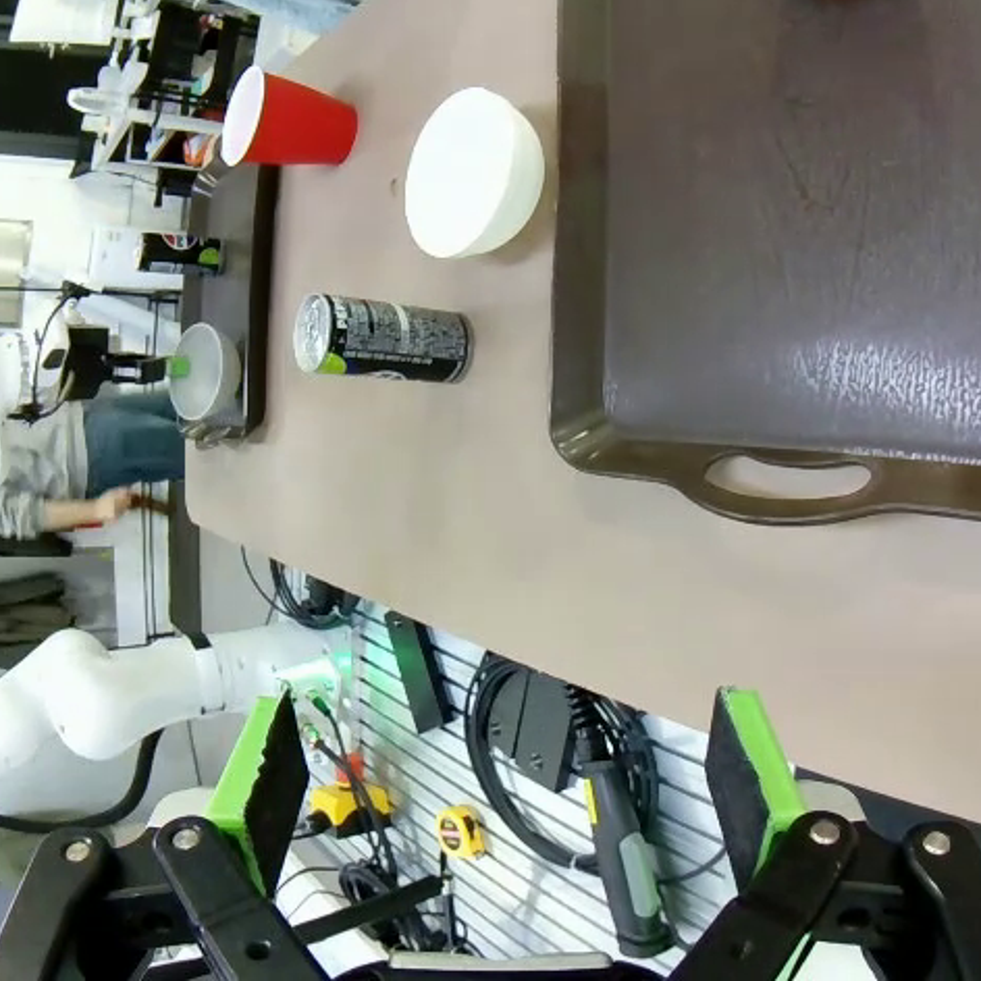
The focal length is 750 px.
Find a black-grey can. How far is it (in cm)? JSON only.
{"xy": [343, 335], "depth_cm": 45.2}
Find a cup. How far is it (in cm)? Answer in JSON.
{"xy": [283, 119], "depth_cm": 58.2}
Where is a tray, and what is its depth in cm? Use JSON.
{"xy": [824, 262], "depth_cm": 31.0}
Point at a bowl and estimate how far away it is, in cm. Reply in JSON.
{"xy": [476, 158], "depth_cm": 42.7}
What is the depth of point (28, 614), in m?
3.340
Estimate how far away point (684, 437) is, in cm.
38.0
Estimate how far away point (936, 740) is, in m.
0.276
